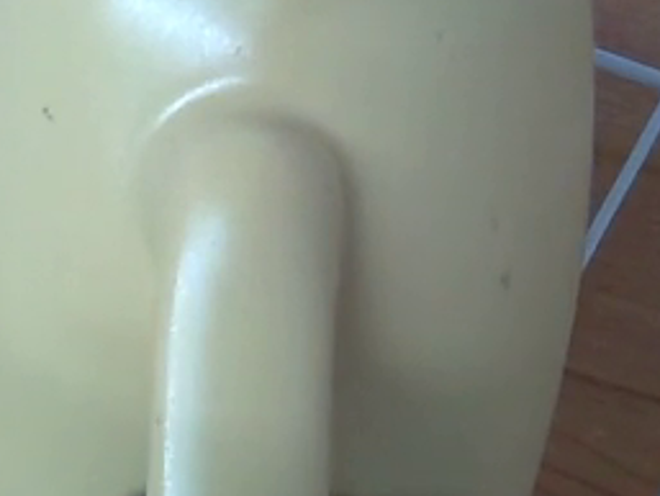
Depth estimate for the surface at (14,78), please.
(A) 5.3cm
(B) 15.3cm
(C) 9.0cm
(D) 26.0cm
C
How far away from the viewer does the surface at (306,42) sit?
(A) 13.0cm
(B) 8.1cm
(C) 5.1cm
B
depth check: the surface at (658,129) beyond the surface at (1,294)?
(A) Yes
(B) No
A
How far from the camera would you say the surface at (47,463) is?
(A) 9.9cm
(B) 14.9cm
A
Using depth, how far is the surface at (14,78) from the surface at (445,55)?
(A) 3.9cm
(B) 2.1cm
A
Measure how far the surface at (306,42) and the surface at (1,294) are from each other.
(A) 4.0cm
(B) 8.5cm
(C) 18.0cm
A
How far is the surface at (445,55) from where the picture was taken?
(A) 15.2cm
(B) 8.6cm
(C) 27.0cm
B
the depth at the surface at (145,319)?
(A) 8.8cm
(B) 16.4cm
A
